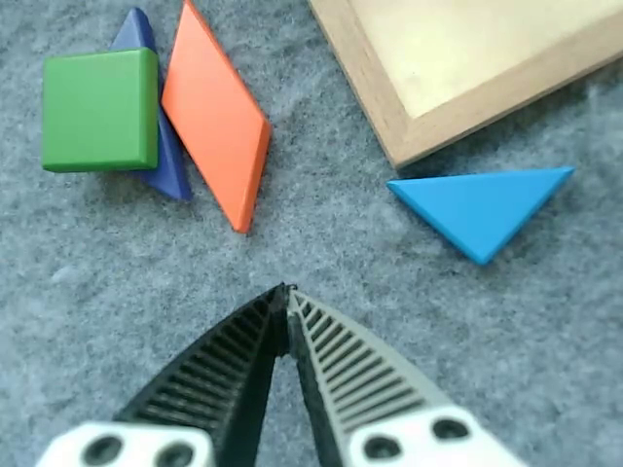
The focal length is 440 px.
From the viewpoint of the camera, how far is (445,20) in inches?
4.83

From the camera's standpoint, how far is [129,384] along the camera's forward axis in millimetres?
139

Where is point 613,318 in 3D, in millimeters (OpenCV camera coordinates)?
(78, 22, 114)

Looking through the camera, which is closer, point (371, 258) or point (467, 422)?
point (467, 422)

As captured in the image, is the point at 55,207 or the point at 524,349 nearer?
the point at 524,349

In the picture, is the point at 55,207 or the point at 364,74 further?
the point at 55,207

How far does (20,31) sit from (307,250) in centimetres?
12.8

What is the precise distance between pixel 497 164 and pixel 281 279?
69 mm

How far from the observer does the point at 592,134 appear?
0.12m

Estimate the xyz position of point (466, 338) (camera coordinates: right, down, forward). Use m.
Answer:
(0.042, 0.028, 0.120)

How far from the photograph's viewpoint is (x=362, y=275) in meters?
0.13

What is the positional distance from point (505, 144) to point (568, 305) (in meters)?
0.05

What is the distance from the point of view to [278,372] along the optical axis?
130 mm

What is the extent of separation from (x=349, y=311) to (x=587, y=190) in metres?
0.07

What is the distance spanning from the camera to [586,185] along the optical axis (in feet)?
0.38

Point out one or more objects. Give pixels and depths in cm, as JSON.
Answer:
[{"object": "dark blue triangle", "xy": [167, 160], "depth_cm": 13.2}, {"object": "green square", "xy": [99, 109], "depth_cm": 12.8}, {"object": "orange parallelogram", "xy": [214, 111], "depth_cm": 12.9}, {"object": "light blue triangle", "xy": [483, 199], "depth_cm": 11.3}]

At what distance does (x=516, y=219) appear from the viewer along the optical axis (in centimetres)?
11.1

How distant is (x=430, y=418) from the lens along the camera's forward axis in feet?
0.24
